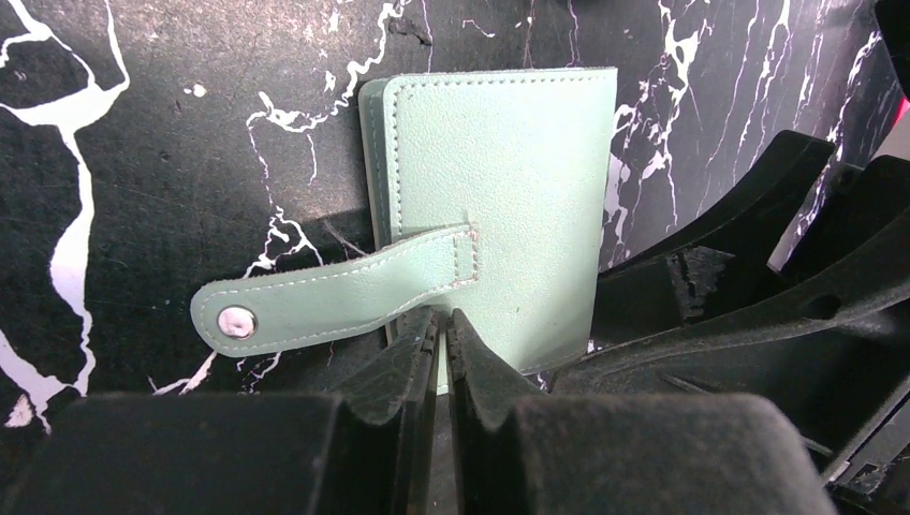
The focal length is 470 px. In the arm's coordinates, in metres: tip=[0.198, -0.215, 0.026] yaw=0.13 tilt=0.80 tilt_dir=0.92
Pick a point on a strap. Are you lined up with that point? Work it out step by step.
Strap: pixel (311, 306)
Where the gripper would land if lowered straight down: (413, 301)
Error right in the image ≈ -0.040 m
Error up in the image ≈ 0.014 m
Image right, in the arm's axes = (cos(yaw), sin(yaw)) = (cos(0.13), sin(0.13)) = (0.992, 0.130)
Image up, in the arm's axes = (-sin(yaw), cos(yaw)) = (-0.130, 0.992)
Move = error right × image right + error up × image up = -0.040 × (0.992, 0.130) + 0.014 × (-0.130, 0.992) = (-0.042, 0.009) m
New position = tip + move = (0.198, -0.215) + (-0.042, 0.009) = (0.156, -0.206) m
Length of the move = √((-0.042)² + 0.009²) = 0.043 m
Lined up (within 0.02 m)? 0.043 ≥ 0.02, so no
